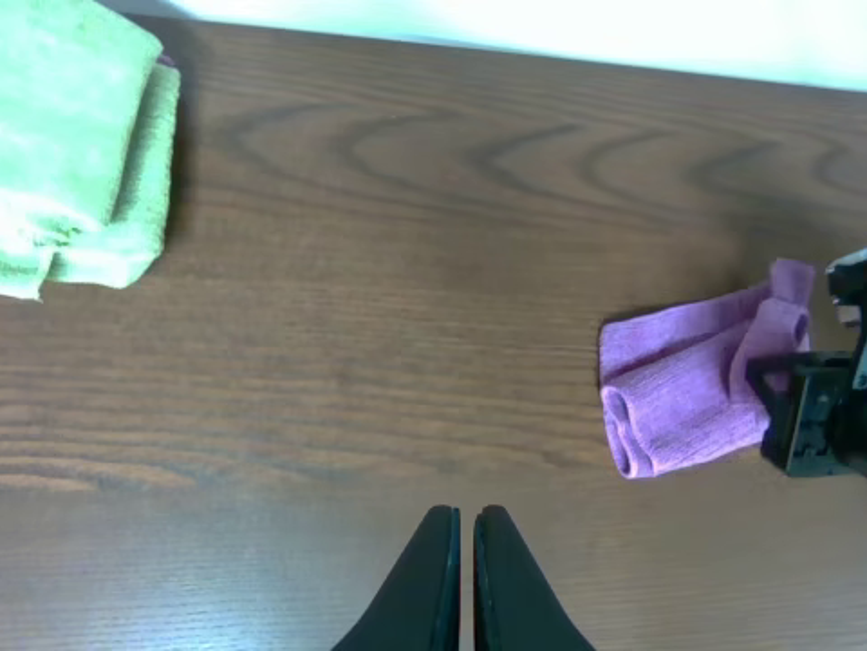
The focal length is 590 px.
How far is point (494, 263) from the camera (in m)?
0.465
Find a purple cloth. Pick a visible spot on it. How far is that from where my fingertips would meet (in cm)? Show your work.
Where the fingertips would meet: at (457, 534), depth ~ 9.5 cm
Purple cloth: at (685, 415), depth ~ 44.9 cm
Ahead = object depth - fingertip depth = 44.9 - 9.5 = 35.4 cm
Right of the fingertips ~ 17.1 cm
Down from the fingertips ~ 3.4 cm
Distance = sqrt(ahead**2 + right**2 + down**2) = sqrt(35.4**2 + 17.1**2 + 3.4**2) = 39.5 cm
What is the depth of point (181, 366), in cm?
40.0
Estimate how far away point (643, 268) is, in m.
0.493
